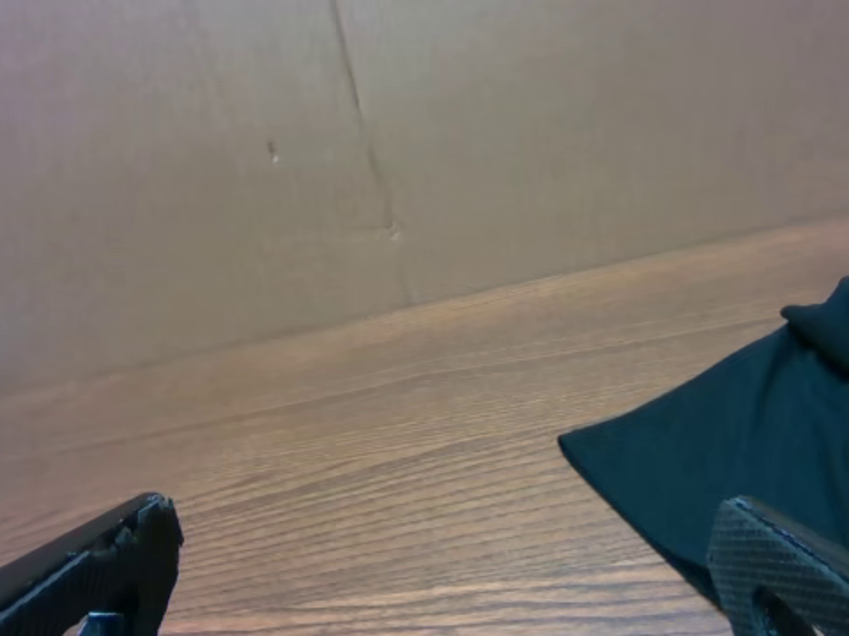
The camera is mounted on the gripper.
Input: Tell me how far the end effector's fingertips are from the fabric at x=844, y=423. Answer in centimetres. Round it. Just the number.
Output: 31
